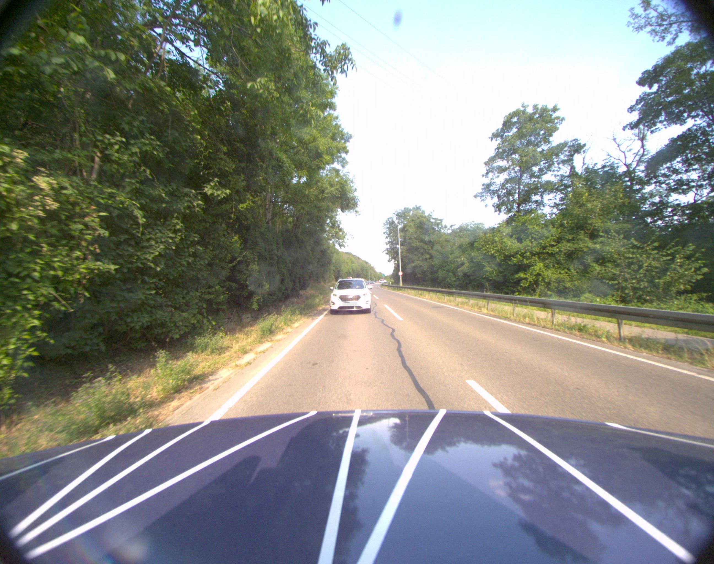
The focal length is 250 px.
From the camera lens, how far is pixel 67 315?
336 centimetres

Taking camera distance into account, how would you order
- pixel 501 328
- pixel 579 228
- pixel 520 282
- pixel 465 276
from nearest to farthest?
pixel 501 328
pixel 579 228
pixel 520 282
pixel 465 276

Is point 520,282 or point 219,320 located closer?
point 219,320

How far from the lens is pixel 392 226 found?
7154cm

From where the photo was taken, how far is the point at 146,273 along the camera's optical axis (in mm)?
4334

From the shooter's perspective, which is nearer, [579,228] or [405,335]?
[405,335]

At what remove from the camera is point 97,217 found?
360 cm

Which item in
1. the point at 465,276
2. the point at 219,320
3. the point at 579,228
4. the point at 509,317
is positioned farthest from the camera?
the point at 465,276

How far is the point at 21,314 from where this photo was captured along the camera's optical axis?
2.79 meters

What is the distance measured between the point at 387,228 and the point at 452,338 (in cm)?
6941

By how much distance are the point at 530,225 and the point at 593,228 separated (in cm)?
317

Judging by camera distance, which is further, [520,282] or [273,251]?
[520,282]

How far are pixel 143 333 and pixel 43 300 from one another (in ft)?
5.60

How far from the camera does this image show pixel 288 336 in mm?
8007

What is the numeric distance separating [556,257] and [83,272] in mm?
18756

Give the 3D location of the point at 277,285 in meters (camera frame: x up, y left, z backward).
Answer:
(-0.05, 3.41, -10.60)

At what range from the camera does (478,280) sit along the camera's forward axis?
21.8 metres

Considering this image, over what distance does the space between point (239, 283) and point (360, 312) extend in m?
5.37

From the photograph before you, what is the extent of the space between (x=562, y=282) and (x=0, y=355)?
1884 cm

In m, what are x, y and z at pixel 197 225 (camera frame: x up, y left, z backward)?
(1.39, 3.82, -5.93)

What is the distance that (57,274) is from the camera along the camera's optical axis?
2.94 metres

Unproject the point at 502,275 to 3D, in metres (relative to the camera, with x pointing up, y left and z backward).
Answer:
(0.67, -10.12, -17.64)

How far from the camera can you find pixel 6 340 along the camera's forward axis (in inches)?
116
